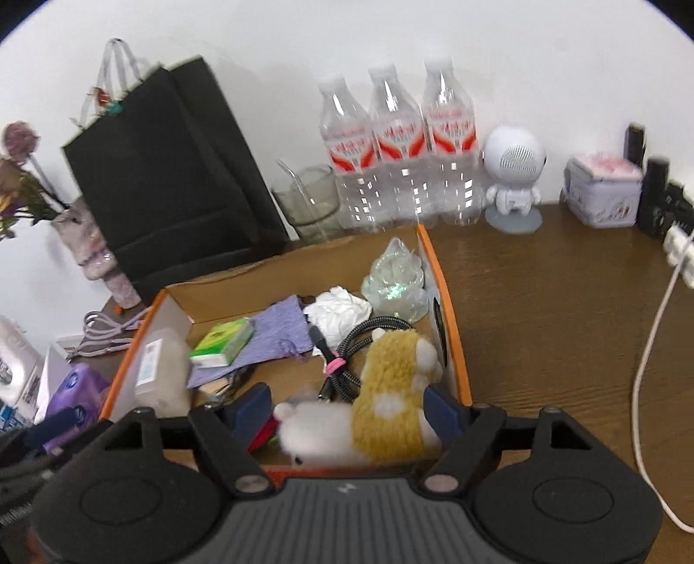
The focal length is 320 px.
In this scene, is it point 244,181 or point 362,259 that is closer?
point 362,259

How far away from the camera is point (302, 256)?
34.1 cm

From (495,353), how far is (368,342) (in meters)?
0.119

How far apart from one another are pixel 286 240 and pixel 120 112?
329mm

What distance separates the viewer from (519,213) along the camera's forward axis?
379mm

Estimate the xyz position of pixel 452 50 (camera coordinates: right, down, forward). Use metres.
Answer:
(0.126, -0.318, 0.280)

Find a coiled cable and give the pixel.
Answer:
(347, 347)

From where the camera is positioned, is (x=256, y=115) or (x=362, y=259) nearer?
(x=362, y=259)

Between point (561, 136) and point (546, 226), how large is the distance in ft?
0.460

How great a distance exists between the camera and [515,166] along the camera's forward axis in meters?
0.317

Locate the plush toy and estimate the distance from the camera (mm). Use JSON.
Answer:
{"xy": [391, 391], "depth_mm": 203}

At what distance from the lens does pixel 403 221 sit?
421mm

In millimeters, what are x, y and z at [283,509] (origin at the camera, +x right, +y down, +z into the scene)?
(-12, 35, 49)

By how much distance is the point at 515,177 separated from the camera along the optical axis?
1.084 feet

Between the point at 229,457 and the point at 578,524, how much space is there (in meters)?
0.073

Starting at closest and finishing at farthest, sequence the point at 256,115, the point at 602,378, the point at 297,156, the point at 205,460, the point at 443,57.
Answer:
the point at 205,460 → the point at 602,378 → the point at 443,57 → the point at 256,115 → the point at 297,156

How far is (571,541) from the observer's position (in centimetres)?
3.3

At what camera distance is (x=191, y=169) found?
0.319m

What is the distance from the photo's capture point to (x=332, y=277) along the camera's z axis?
0.354 metres
